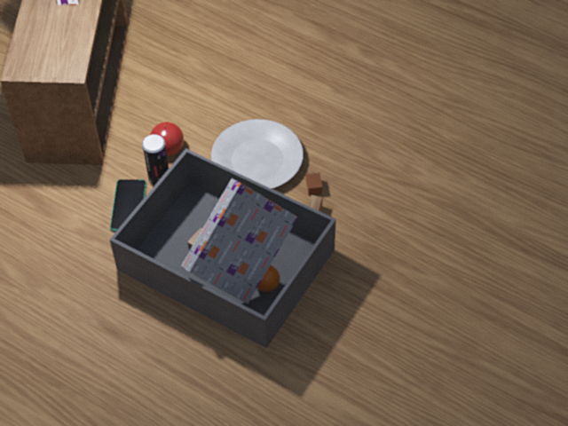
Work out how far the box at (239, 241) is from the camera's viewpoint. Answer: ~2.4 m
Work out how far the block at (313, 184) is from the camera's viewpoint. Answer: ~2.6 m
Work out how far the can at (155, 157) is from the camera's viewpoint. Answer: ~2.6 m
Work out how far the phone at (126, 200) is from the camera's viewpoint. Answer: ~2.6 m
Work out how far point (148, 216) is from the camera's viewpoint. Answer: ~2.5 m
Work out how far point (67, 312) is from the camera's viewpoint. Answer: ~2.4 m
